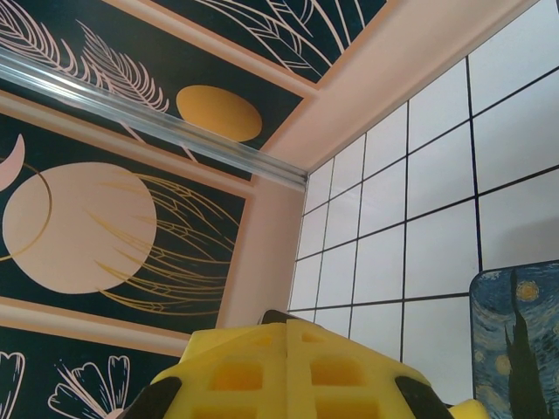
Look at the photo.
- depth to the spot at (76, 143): 665mm.
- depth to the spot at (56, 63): 634mm.
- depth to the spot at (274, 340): 78mm.
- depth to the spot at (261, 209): 796mm.
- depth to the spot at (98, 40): 567mm.
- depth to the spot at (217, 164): 782mm.
